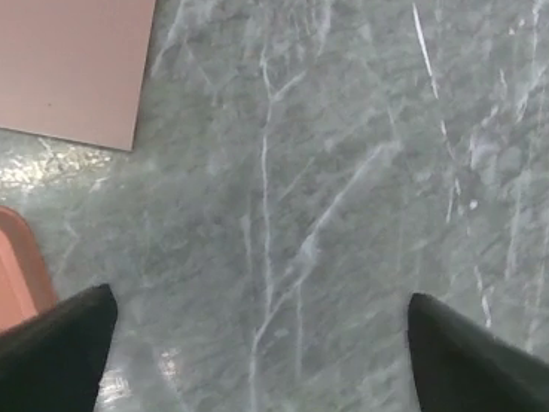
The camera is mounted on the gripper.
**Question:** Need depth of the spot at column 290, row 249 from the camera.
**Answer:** about 36.3 cm

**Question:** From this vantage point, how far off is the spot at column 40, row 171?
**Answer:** about 32.4 cm

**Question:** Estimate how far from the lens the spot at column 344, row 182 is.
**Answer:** about 37.1 cm

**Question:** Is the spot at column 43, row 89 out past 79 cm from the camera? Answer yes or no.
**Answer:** no

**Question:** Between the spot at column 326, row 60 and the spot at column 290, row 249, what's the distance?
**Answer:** about 11.9 cm

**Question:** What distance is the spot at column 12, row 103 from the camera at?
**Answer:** about 31.9 cm

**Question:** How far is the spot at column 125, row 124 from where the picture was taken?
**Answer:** about 33.4 cm

